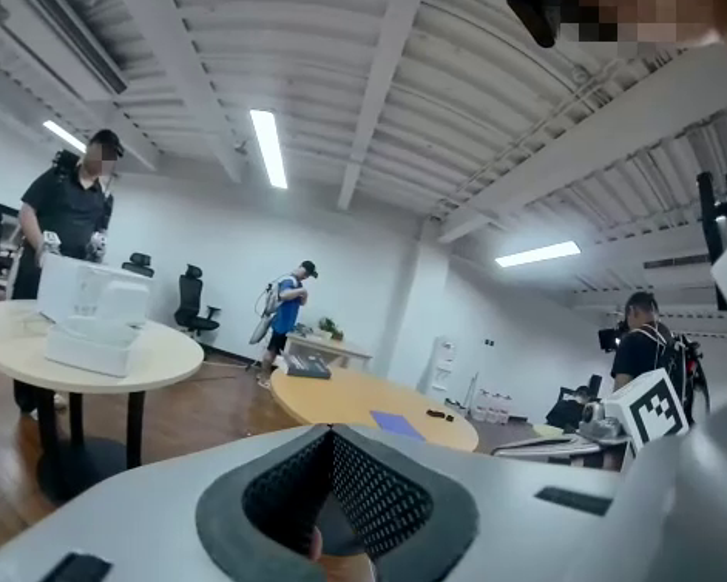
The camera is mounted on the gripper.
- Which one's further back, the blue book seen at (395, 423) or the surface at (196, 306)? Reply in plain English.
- The surface at (196, 306) is further away.
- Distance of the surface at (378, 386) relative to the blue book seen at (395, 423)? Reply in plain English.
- Roughly 0.50 m in a straight line.
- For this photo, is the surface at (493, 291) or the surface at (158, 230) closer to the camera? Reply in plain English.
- Should be the surface at (158, 230).
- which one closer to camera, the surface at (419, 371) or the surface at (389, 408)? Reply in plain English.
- The surface at (389, 408), by the look of it.
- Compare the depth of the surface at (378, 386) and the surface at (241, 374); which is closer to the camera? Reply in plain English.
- The surface at (378, 386) is in front.
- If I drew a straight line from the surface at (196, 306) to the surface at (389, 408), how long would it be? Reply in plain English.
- Around 3.18 m.
